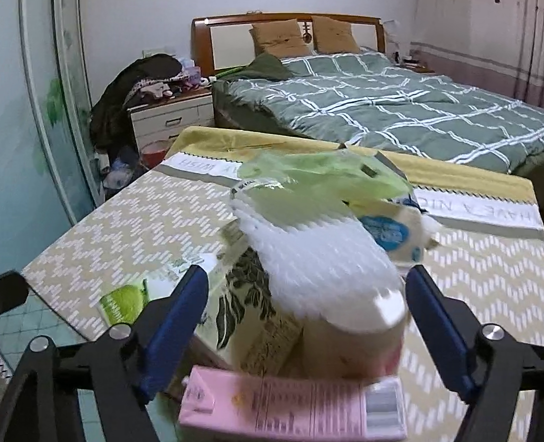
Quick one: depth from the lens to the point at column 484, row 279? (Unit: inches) 9.9 inches
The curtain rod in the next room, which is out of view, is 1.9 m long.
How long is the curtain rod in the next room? The curtain rod in the next room is 1.9 m long.
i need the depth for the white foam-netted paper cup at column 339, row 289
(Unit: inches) 5.5 inches
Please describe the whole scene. Two dark gripper fingers reach in from the bottom corners toward a pile of packaging, including a pink box, green wrappers and a white mesh-like piece, on a pale surface with dark dashes. Behind it is a bed with a wooden headboard, brown pillows and a grey-green patterned cover. Some items sit on a small piece of wooden furniture to the left of the bed.
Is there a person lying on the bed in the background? No, nobody is there.
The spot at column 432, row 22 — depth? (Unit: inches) 99.9 inches
